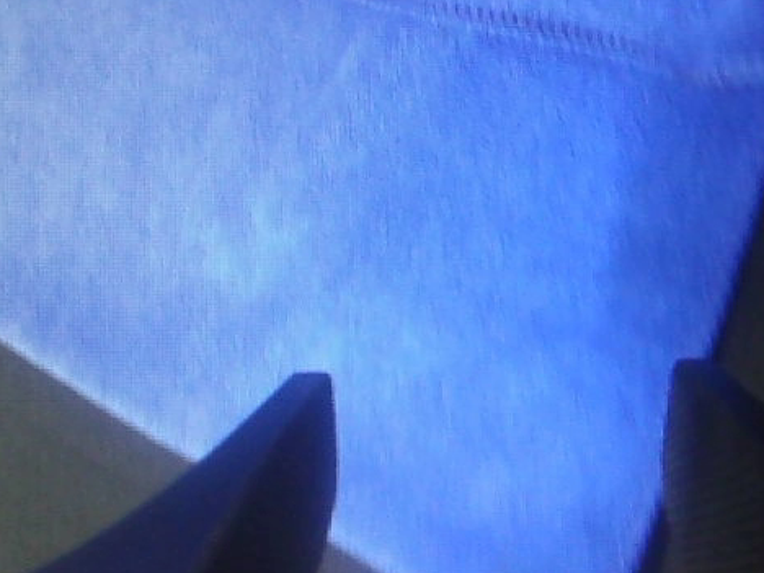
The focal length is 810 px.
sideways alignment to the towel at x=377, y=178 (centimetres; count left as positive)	2.8
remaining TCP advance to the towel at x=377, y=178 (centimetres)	10.1
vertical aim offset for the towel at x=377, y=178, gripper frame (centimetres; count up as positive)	0.5
